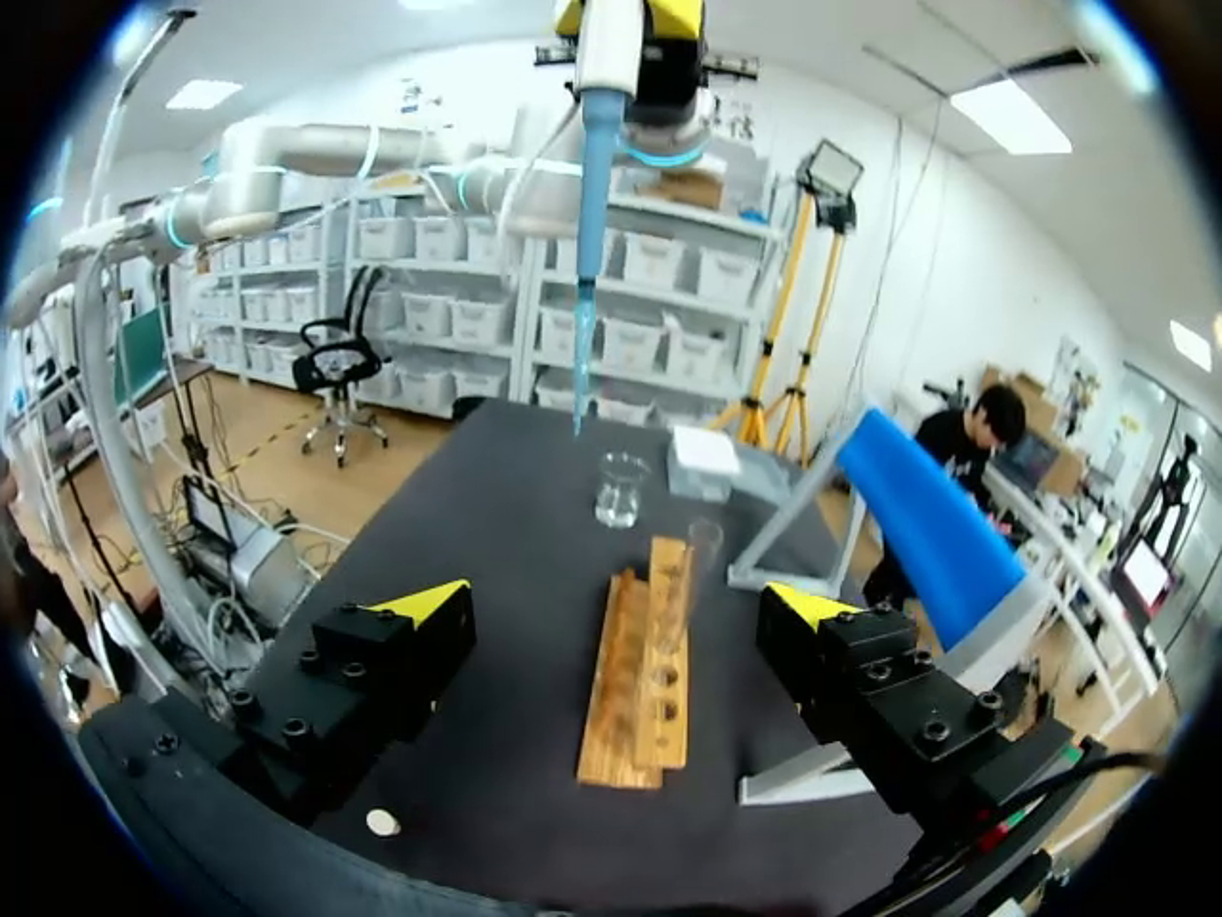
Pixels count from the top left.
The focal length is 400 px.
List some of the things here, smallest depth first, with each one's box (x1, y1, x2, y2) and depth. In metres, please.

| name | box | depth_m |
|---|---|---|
| blue panel | [838, 409, 1025, 650] | 0.200 |
| glass beaker | [596, 453, 651, 529] | 0.551 |
| black office chair | [292, 267, 390, 468] | 1.567 |
| white storage bin | [357, 218, 411, 260] | 1.685 |
| white storage bin | [466, 218, 498, 266] | 1.704 |
| white storage bin | [288, 222, 321, 264] | 1.713 |
| white storage bin | [414, 216, 462, 262] | 1.719 |
| white storage bin | [624, 233, 684, 288] | 1.725 |
| white storage bin | [699, 248, 758, 306] | 1.726 |
| white storage bin | [556, 229, 619, 277] | 1.750 |
| white storage bin | [451, 300, 510, 348] | 1.862 |
| white storage bin | [601, 315, 664, 373] | 1.878 |
| white storage bin | [538, 306, 577, 357] | 1.888 |
| white storage bin | [403, 292, 453, 340] | 1.892 |
| white storage bin | [286, 287, 319, 325] | 1.896 |
| white storage bin | [666, 329, 726, 384] | 1.908 |
| yellow tripod | [710, 193, 813, 449] | 1.941 |
| white storage bin | [453, 359, 508, 397] | 2.066 |

